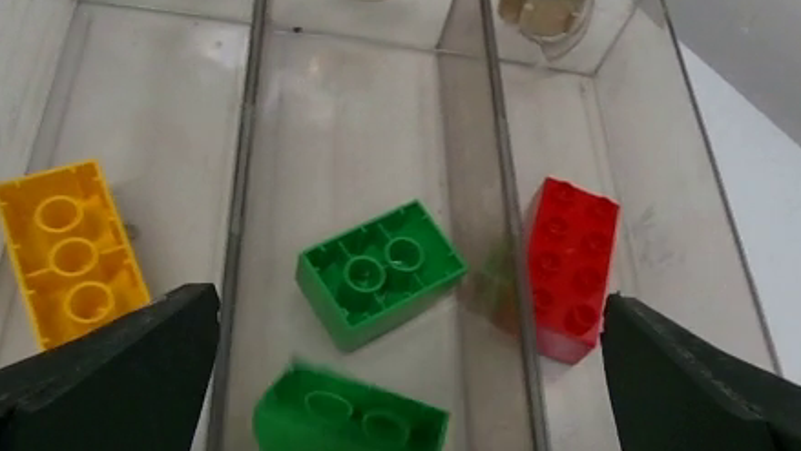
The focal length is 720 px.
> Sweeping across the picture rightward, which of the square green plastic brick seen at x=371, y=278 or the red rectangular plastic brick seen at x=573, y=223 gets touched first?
the square green plastic brick
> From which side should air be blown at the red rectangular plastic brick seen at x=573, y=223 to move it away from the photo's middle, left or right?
left
